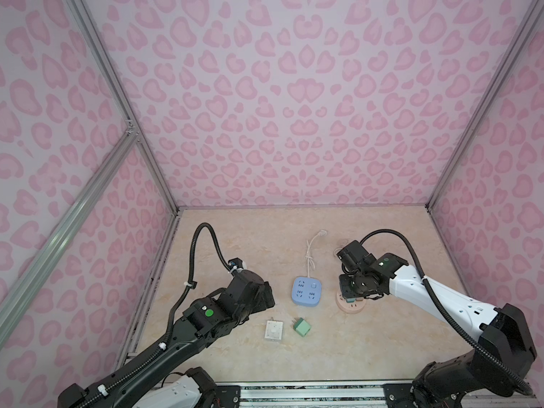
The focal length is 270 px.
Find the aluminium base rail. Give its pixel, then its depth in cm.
(325, 402), 75.9 cm
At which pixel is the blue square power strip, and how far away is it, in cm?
(307, 291), 93.5 cm
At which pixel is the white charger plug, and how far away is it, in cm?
(273, 328), 85.3 cm
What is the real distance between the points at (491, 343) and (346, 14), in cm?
84.8
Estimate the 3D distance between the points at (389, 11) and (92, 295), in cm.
114.7
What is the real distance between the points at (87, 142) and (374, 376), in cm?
106.4
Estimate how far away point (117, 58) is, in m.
0.801
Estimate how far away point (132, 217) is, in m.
0.970
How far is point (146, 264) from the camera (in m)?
1.059
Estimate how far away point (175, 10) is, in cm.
72.6
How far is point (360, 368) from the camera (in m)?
0.805
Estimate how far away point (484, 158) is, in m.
0.940
